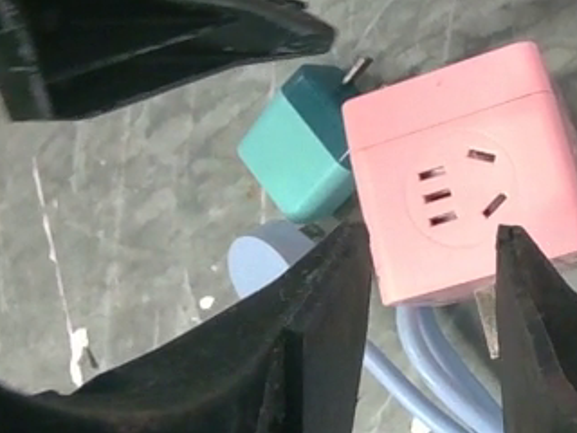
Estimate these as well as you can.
Not the pixel distance, the real one: how far is the surface at column 294, row 202 from the surface at column 534, row 83? Measure in centimetres.
11.2 cm.

For this image, is the surface at column 534, row 83 less than 10 cm away from the camera?
No.

Find which of the surface at column 410, row 221 and the surface at column 529, row 26 lies farther from the camera.
The surface at column 529, row 26.

Is the surface at column 294, row 202 more remote from the camera than the surface at column 464, row 394?
Yes.

distance camera the surface at column 175, row 394
Measure in centimetres.
7.5 cm.

The surface at column 354, row 320 is less than 30 cm from camera, true?
Yes.

